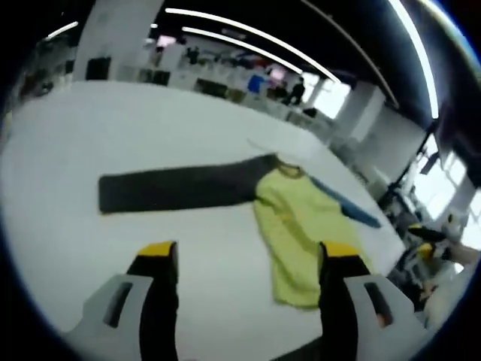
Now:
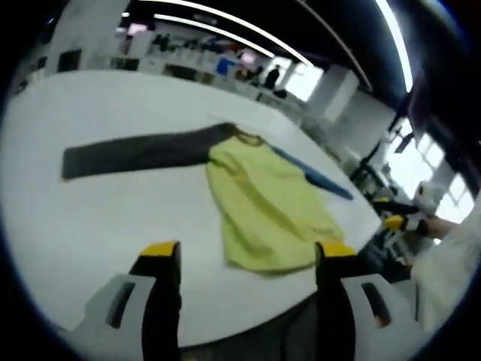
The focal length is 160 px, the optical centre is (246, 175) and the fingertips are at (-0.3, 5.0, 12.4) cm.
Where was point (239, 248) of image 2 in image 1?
[286, 286]
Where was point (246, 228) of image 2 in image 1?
[291, 266]
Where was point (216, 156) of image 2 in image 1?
[262, 194]
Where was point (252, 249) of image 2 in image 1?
[296, 285]
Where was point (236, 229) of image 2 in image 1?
[283, 268]
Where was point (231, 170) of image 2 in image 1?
[277, 208]
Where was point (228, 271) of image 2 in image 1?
[275, 307]
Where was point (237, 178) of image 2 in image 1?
[283, 216]
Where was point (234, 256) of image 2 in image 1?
[281, 294]
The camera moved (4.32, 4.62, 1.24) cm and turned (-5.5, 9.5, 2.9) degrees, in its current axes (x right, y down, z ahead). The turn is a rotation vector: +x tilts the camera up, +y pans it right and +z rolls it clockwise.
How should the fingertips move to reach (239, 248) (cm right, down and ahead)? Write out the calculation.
Same point in image 1: (286, 286)
Lens distortion: too large to triangulate
Estimated depth ≈ 20.7 cm
Right of the camera ≈ -1.0 cm
Down from the camera ≈ 10.2 cm
Offset = (right, down, depth) - fingertips = (-1.0, 10.2, 20.7) - (-0.3, 5.0, 12.4) = (-0.7, 5.2, 8.3) cm
If I closed now, would that point be between the fingertips? no
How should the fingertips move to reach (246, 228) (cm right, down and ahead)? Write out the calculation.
Same point in image 1: (291, 266)
Lens distortion: too large to triangulate
Estimated depth ≈ 24.1 cm
Right of the camera ≈ -0.1 cm
Down from the camera ≈ 8.2 cm
Offset = (right, down, depth) - fingertips = (-0.1, 8.2, 24.1) - (-0.3, 5.0, 12.4) = (0.2, 3.2, 11.7) cm
If I closed now, would that point be between the fingertips? no
